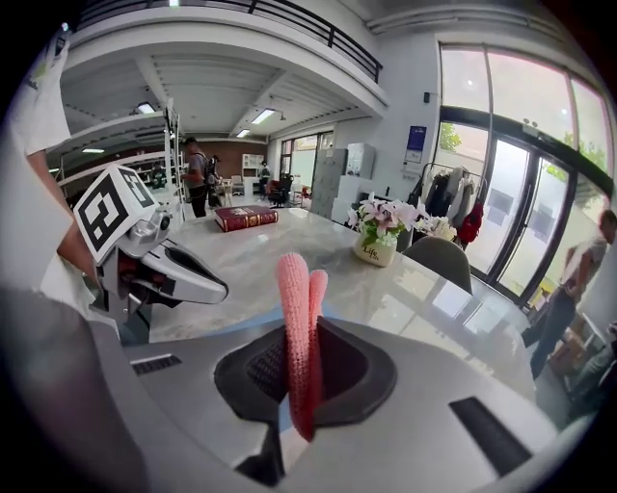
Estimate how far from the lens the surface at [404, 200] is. 92.9 inches
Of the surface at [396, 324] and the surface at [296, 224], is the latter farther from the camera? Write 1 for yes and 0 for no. 1
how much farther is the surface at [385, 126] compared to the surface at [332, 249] 70.7 inches
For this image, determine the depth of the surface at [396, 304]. 10.6 inches
